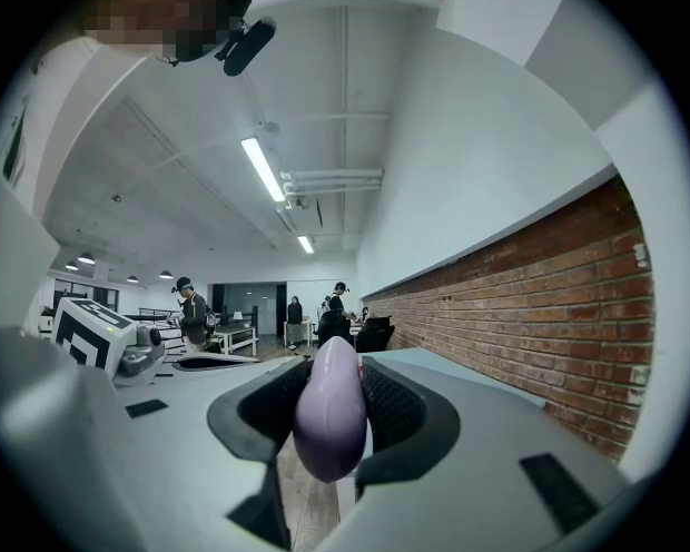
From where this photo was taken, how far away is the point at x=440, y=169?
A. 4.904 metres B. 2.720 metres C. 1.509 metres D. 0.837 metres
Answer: D
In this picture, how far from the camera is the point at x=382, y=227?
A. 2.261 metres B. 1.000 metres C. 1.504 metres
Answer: A
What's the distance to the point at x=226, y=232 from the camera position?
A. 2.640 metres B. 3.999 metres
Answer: B
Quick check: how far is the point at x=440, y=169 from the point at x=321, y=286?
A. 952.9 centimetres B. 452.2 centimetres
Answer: B
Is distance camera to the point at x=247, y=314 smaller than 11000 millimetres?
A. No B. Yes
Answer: B
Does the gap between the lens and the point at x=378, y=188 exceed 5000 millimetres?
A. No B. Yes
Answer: A
